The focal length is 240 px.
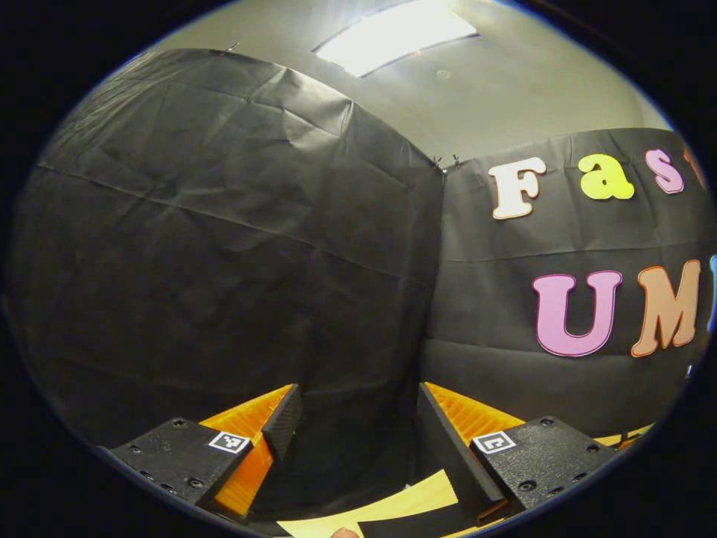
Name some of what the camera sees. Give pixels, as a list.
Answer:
- thin dark strip [407,524]
- ceiling light [393,33]

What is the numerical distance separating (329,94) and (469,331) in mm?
1096

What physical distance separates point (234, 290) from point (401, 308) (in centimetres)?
53.7

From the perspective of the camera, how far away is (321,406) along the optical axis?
0.535m

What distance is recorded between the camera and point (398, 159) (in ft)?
2.767

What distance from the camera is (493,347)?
0.655 m

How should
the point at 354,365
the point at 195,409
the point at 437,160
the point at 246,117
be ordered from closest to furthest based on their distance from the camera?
1. the point at 195,409
2. the point at 246,117
3. the point at 354,365
4. the point at 437,160

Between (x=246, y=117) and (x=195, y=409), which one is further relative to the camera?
(x=246, y=117)

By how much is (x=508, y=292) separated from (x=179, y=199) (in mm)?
954

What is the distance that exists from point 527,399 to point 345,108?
4.153 feet

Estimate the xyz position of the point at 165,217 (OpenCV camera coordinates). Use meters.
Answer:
(-0.375, -0.114, 0.336)

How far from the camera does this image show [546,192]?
621 mm

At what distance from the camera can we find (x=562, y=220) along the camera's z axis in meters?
0.554

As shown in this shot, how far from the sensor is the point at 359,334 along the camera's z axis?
0.647 m

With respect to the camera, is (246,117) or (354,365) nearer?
(246,117)

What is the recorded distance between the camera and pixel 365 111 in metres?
0.743

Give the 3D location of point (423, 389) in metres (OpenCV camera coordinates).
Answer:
(0.039, 0.082, 0.121)

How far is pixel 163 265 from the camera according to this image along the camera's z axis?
0.335 m
